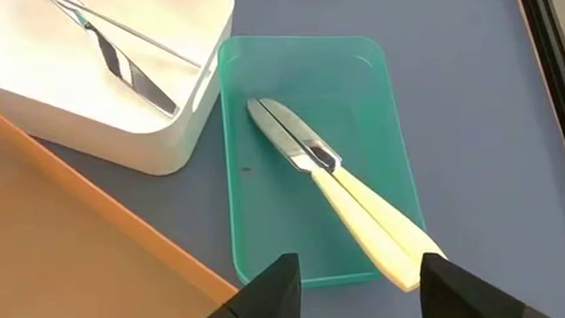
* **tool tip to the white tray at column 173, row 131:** 214 millimeters.
